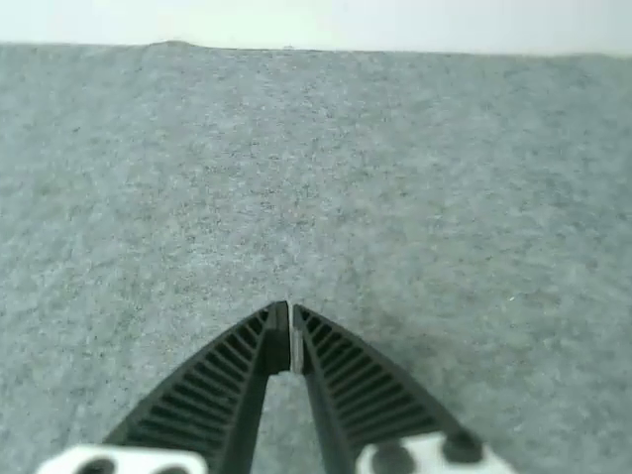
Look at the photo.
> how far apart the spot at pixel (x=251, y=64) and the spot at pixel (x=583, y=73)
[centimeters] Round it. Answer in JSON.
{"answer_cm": 32}
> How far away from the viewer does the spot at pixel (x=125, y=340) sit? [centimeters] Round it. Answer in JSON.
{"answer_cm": 24}
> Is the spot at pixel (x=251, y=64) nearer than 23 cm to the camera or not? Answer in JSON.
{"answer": false}
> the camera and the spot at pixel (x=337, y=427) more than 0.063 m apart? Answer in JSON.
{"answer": true}
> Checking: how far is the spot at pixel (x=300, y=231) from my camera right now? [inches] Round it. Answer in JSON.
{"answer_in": 11}
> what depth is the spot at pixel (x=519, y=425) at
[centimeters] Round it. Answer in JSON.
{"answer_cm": 22}
